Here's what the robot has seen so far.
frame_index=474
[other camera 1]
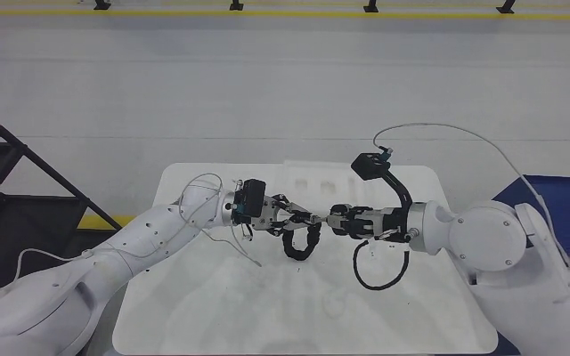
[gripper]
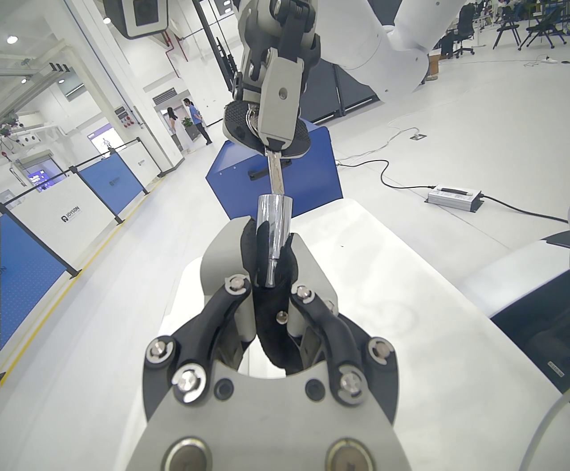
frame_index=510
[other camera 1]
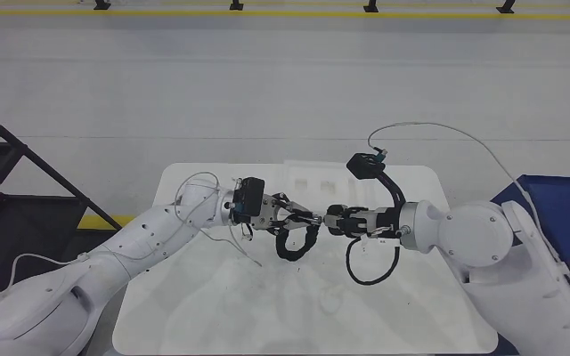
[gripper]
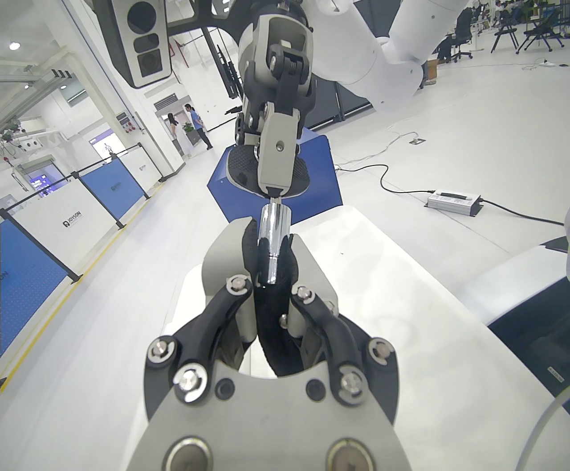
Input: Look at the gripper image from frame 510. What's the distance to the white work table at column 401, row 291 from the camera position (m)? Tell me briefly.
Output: About 0.39 m.
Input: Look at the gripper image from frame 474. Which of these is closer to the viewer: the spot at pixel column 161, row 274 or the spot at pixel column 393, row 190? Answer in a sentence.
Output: I'd say the spot at pixel column 393, row 190.
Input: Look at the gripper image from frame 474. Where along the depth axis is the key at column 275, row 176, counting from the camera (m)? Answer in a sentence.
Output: The key at column 275, row 176 sits about 0.13 m away.
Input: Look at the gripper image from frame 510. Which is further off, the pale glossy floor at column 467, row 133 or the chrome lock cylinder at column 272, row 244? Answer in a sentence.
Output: The pale glossy floor is deeper.
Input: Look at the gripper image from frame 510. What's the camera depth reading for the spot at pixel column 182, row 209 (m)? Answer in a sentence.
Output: It's 3.32 m away.
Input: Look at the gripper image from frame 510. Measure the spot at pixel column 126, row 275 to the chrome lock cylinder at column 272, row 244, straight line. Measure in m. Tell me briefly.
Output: Somewhere around 2.71 m.
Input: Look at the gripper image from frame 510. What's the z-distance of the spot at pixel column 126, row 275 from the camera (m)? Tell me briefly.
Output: About 2.28 m.
